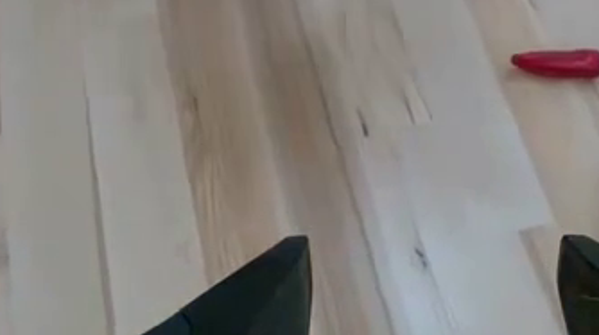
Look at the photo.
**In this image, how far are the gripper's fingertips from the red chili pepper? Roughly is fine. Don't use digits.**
Twenty-four centimetres.

